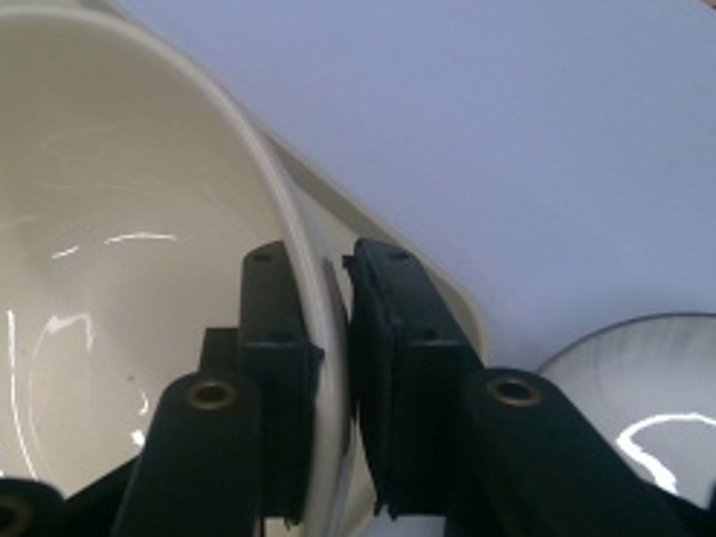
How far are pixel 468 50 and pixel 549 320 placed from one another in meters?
0.135

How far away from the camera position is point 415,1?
318 millimetres

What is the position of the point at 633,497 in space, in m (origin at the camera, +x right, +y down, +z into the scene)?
(0.023, 0.019, 0.056)

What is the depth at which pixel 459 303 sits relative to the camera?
26.0 centimetres

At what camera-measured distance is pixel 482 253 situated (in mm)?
282

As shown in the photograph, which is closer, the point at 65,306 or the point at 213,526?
the point at 213,526

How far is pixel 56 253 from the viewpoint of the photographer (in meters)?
0.141

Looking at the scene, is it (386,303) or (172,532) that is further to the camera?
(386,303)

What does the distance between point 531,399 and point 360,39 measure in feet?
0.886

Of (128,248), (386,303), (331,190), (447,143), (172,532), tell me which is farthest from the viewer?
(447,143)

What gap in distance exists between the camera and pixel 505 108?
30.5 cm

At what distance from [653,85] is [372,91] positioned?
13.3cm

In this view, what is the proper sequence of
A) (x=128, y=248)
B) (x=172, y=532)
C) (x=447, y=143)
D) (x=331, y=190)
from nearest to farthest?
(x=172, y=532)
(x=128, y=248)
(x=331, y=190)
(x=447, y=143)

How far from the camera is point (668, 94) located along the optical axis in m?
0.315

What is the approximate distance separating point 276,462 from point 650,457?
8.78 inches

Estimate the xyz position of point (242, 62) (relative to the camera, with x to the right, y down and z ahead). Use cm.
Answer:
(-5.6, -10.0, 29.8)

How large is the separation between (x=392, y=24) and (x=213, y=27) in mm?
89

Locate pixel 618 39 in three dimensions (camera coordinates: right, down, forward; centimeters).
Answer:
(12.5, -11.2, 32.1)

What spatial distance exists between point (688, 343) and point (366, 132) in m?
0.155

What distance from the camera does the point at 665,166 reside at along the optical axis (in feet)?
0.996

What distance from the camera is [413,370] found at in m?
0.074

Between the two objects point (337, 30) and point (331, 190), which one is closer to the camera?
point (331, 190)

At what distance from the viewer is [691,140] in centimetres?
30.9
